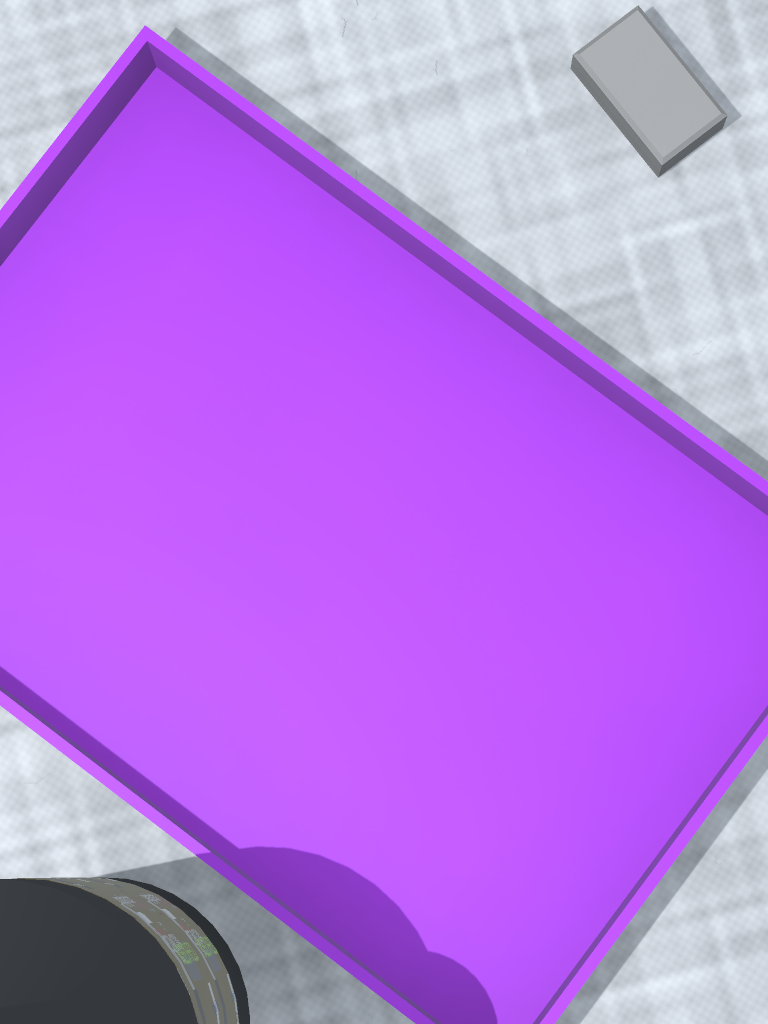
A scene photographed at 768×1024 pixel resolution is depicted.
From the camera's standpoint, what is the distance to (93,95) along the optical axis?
738 millimetres

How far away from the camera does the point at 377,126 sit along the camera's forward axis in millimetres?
764

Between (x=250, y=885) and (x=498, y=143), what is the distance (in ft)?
0.69

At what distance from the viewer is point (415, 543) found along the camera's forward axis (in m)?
0.75

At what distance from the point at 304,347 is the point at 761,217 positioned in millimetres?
128

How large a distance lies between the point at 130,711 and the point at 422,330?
12.8 cm

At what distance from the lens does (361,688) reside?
74.1 centimetres

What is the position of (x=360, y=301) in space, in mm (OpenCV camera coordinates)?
(-6, -56, 755)

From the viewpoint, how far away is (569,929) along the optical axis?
73.2 centimetres

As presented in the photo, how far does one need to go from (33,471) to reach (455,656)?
12.3 centimetres

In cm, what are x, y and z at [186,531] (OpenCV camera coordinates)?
(-5.2, 0.5, 74.8)

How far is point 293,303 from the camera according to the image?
75.5cm

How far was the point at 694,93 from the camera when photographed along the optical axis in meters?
0.75

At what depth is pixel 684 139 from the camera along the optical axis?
745 mm
